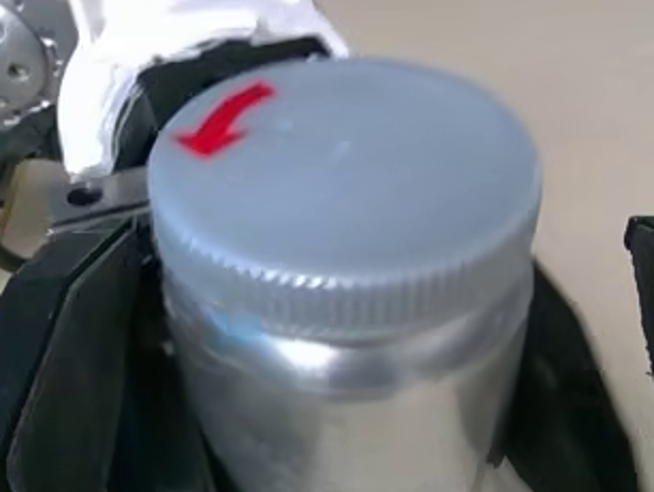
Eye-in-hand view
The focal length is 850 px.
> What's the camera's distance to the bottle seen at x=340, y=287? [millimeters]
I'd say 91 mm.
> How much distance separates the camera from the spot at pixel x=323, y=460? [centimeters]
It's 11.2 cm away.
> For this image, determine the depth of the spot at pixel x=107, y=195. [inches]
I'd say 6.0 in.
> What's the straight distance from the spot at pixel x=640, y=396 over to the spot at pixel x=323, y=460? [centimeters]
Around 20.9 cm, point to point.
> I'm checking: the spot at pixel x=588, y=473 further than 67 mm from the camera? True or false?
True.
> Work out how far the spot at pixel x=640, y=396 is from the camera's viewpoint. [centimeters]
About 29.0 cm.
